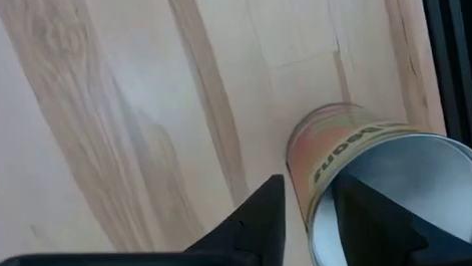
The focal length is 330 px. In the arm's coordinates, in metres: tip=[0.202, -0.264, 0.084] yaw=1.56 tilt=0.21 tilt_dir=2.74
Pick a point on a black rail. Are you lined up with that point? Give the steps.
Black rail: pixel (448, 48)
Spot straight below the gripper: (309, 188)
Offset right in the image: about 0.102 m
Offset up in the image: about 0.055 m
Image right, in the arm's axes = (cos(yaw), sin(yaw)) = (cos(1.56), sin(1.56)) = (0.011, 1.000)
Image up, in the arm's axes = (-sin(yaw), cos(yaw)) = (-1.000, 0.011)
Move = offset right * image right + offset up * image up = 0.102 * (0.011, 1.000) + 0.055 * (-1.000, 0.011) = (-0.054, 0.103) m
Target = tip + move = (0.202, -0.264) + (-0.054, 0.103) = (0.148, -0.161) m
Length of the move = sqrt((-0.054)^2 + 0.103^2) = 0.116 m
Lined up (within 0.02 m)? 0.116 >= 0.02, so no
